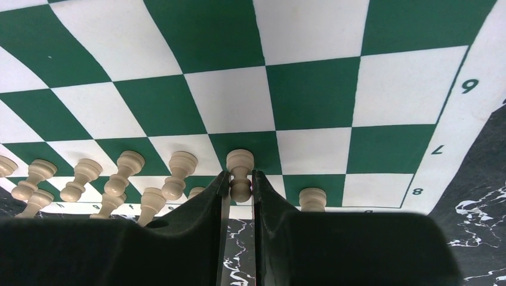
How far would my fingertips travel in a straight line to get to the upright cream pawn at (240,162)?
0.4 inches
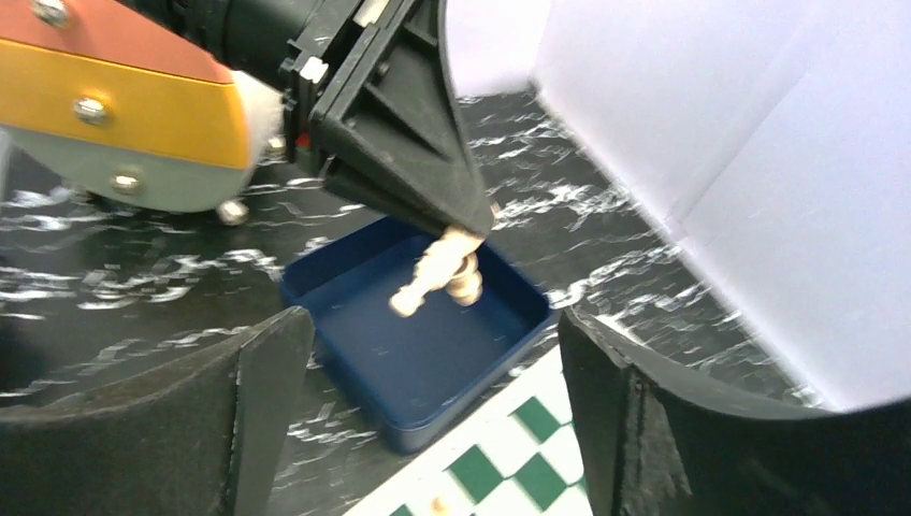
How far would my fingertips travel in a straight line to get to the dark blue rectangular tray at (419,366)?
11.1 inches
